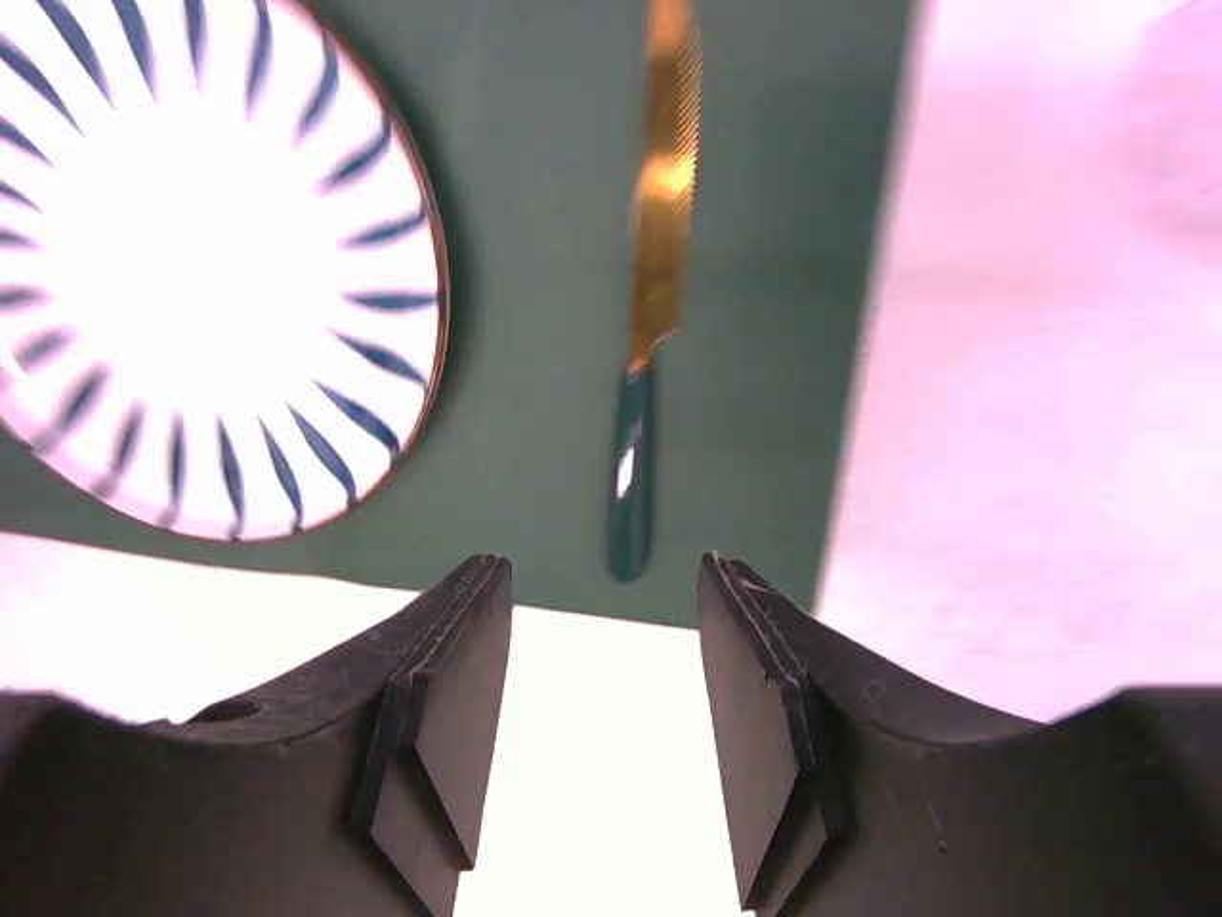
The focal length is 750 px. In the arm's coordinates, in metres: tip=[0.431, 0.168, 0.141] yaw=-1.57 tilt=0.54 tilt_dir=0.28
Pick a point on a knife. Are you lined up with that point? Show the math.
Knife: pixel (673, 46)
Going straight down, the gripper lands at: (653, 391)
Offset right in the picture: about 0.003 m
Offset up in the picture: about 0.107 m
Picture right, in the arm's axes = (cos(yaw), sin(yaw)) = (cos(-1.57), sin(-1.57)) = (0.001, -1.000)
Picture up, in the arm's axes = (-sin(yaw), cos(yaw)) = (1.000, 0.001)
Move = offset right * picture right + offset up * picture up = 0.003 * (0.001, -1.000) + 0.107 * (1.000, 0.001) = (0.107, -0.003) m
Target = tip + move = (0.431, 0.168) + (0.107, -0.003) = (0.538, 0.165) m
Length of the move = sqrt(0.107^2 + (-0.003)^2) = 0.107 m
Lined up (within 0.02 m)? 0.107 >= 0.02, so no
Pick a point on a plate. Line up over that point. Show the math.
Plate: pixel (222, 253)
Going straight down, the gripper lands at: (653, 391)
Offset right in the picture: about -0.156 m
Offset up in the picture: about 0.045 m
Picture right, in the arm's axes = (cos(yaw), sin(yaw)) = (cos(-1.57), sin(-1.57)) = (0.001, -1.000)
Picture up, in the arm's axes = (-sin(yaw), cos(yaw)) = (1.000, 0.001)
Move = offset right * picture right + offset up * picture up = -0.156 * (0.001, -1.000) + 0.045 * (1.000, 0.001) = (0.045, 0.156) m
Target = tip + move = (0.431, 0.168) + (0.045, 0.156) = (0.476, 0.324) m
Length of the move = sqrt(0.045^2 + 0.156^2) = 0.162 m
Already lined up (within 0.02 m)? 0.162 >= 0.02, so no
